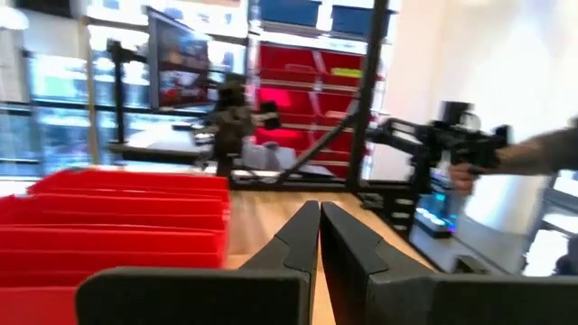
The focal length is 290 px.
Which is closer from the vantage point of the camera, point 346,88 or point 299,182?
point 299,182

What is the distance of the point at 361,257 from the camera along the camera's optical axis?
65 millimetres

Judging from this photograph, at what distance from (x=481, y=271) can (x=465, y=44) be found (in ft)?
9.894

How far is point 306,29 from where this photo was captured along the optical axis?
2.587 metres

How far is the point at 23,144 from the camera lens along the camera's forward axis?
113.17 inches

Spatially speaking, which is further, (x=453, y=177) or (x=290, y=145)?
(x=290, y=145)

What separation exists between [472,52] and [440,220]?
1.638 meters

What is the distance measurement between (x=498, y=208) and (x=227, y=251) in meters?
3.327

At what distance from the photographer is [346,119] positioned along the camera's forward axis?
0.803 m

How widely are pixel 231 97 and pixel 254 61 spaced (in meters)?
2.104

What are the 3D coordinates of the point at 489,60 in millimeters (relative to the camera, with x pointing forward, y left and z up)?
(2668, -1826, 981)

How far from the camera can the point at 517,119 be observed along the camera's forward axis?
254.1cm

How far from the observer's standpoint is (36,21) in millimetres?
2570

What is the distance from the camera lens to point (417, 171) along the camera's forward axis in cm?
89.4

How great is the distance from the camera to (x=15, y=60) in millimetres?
2624

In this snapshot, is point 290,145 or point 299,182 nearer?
point 299,182

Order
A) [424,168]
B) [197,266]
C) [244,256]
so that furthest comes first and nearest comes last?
[424,168] → [244,256] → [197,266]

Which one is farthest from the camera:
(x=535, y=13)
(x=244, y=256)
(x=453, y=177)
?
(x=535, y=13)

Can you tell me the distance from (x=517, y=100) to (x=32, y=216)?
323.5 centimetres

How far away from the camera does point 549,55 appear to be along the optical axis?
7.741 feet

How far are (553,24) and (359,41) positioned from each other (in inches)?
59.61

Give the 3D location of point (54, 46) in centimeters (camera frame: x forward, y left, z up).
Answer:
(265.7, 217.8, 110.2)

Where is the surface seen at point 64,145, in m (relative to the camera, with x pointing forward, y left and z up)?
(2.958, 2.323, 0.211)
